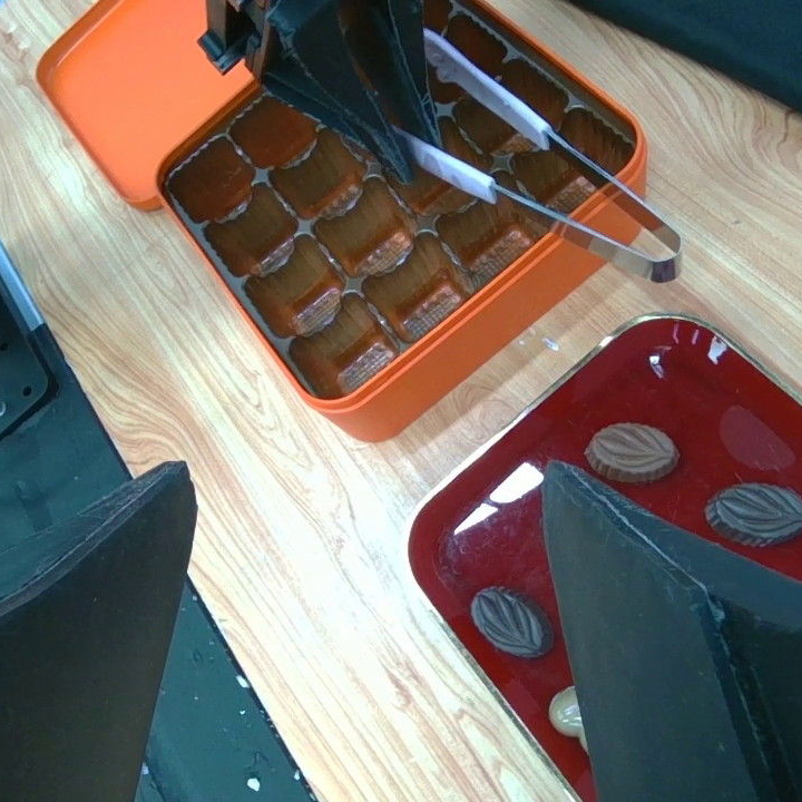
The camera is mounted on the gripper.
Hauling the tweezers located at 478,182 over to the orange lid located at 136,87, which side of the tweezers located at 478,182 is the trailing side, left or right?
right
In a horizontally mirrored copy of this shot, the tweezers located at 478,182 sits on which side of the orange lid located at 136,87, right or left?
left
Would the tweezers located at 478,182 take up more of the picture if it were relocated to the orange lid located at 136,87's position?
no
A list sorted from nearest to farthest from the camera puts the tweezers located at 478,182 before the orange lid located at 136,87. Is that order wrong or correct?
correct
